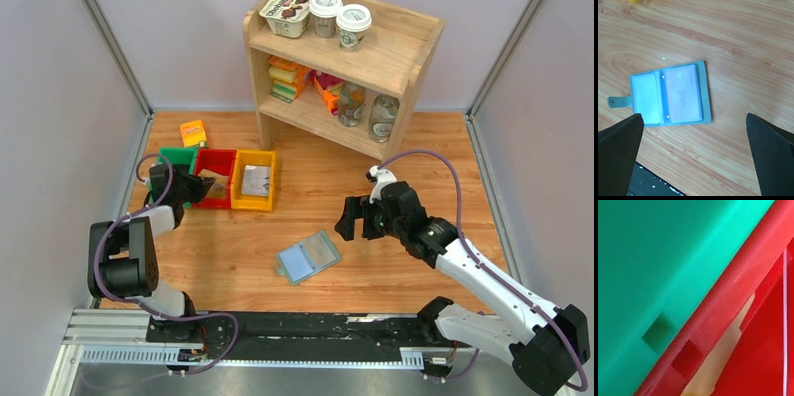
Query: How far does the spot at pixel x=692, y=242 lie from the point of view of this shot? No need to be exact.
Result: 9 cm
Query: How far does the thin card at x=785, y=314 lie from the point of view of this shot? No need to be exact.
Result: 22 cm
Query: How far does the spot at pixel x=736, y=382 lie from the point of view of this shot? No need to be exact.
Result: 21 cm
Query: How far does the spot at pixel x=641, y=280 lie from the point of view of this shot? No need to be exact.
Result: 9 cm
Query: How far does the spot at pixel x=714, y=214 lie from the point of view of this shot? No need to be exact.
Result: 10 cm
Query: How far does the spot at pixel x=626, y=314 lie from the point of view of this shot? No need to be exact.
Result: 9 cm
